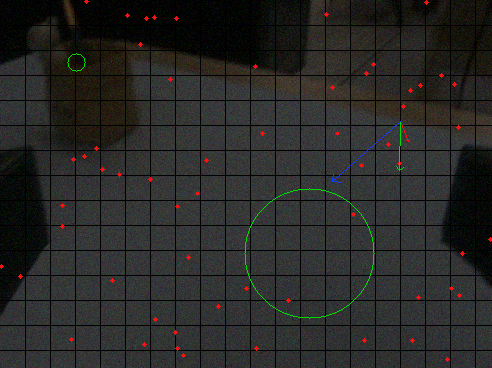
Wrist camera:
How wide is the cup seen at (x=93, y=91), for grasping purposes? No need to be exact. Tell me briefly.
Something like 8 cm.
